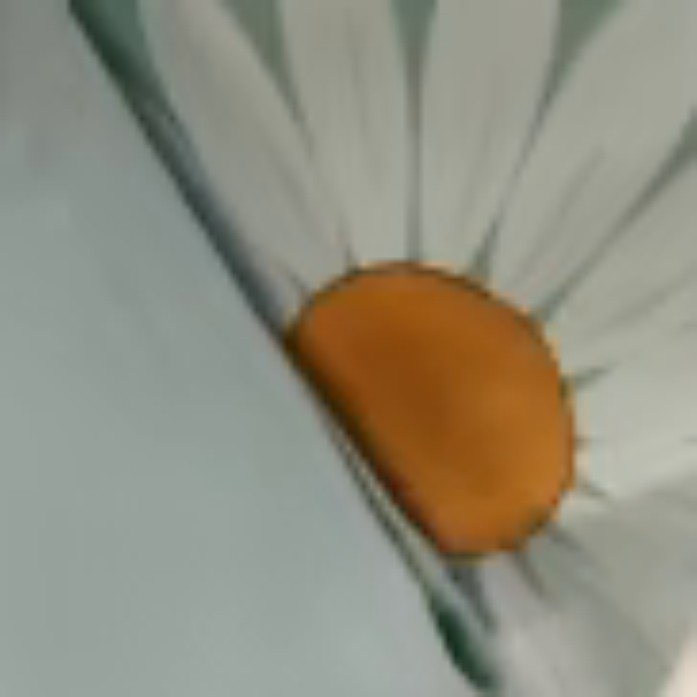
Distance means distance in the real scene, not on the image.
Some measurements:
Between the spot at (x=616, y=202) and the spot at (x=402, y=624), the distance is 0.065 metres.
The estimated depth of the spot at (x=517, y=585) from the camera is 0.213 metres.
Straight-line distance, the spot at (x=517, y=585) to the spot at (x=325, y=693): 0.035 metres.
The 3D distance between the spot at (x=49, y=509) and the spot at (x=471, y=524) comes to 0.064 metres.
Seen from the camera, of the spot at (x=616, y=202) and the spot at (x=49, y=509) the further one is the spot at (x=49, y=509).
